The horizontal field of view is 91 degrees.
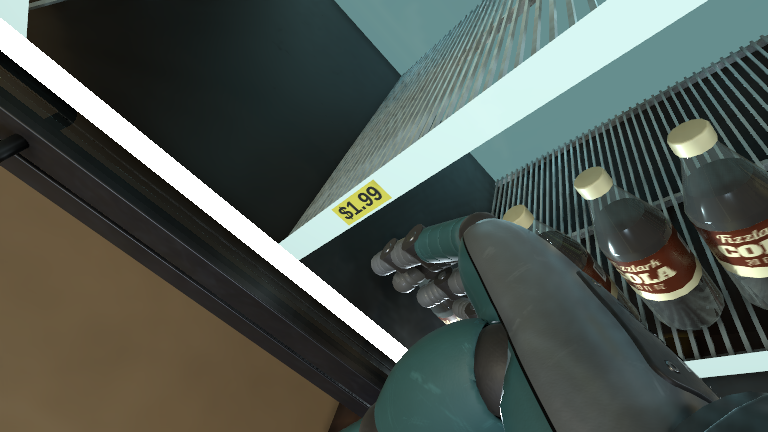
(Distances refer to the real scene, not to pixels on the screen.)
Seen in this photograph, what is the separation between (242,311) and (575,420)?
40.1cm

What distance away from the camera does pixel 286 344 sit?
1.430ft

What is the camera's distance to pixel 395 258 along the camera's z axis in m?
0.196

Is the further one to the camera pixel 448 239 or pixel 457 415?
pixel 448 239

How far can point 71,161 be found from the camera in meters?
0.327

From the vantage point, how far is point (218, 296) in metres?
0.413

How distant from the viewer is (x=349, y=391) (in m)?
0.472

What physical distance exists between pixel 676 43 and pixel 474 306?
84.2 cm

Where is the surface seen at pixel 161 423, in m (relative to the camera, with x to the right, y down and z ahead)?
(-0.672, 0.626, 1.149)

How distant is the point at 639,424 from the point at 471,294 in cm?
5.5

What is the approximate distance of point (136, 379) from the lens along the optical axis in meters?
1.152

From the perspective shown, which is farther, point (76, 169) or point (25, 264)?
point (25, 264)

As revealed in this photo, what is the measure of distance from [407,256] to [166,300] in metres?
1.362

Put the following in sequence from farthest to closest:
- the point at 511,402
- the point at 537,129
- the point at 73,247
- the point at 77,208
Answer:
the point at 73,247, the point at 537,129, the point at 77,208, the point at 511,402

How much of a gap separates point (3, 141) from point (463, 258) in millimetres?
398

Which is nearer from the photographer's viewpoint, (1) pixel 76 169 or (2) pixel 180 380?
(1) pixel 76 169

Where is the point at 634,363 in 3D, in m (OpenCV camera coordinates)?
(0.049, 0.029, 0.074)

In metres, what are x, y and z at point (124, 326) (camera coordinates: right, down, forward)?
(-0.808, 0.344, 1.186)

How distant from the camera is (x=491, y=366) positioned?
0.089 meters

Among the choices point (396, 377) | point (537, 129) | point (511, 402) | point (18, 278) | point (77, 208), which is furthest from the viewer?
point (18, 278)

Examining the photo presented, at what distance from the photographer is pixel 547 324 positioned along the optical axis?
0.085m

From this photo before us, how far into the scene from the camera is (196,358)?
128.1 cm

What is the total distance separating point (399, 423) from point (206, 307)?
1.288ft
